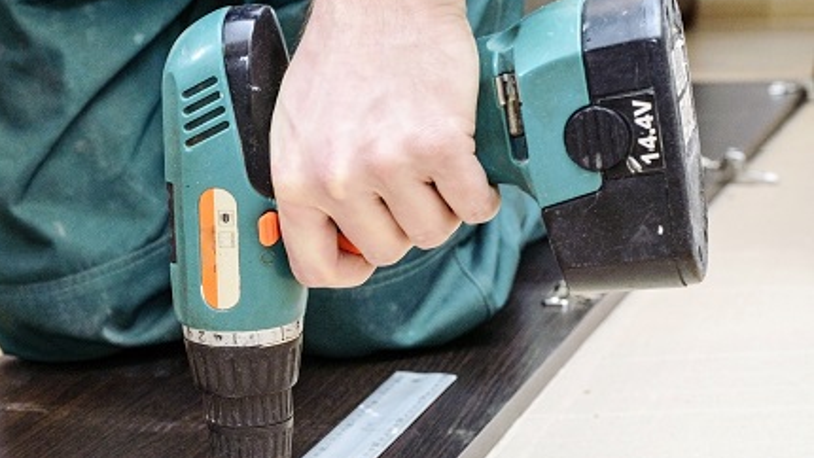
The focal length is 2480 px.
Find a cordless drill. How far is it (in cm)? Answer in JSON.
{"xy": [532, 139], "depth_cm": 108.1}
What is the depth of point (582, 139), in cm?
107.9
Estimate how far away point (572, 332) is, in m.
1.499
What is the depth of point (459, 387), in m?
1.418
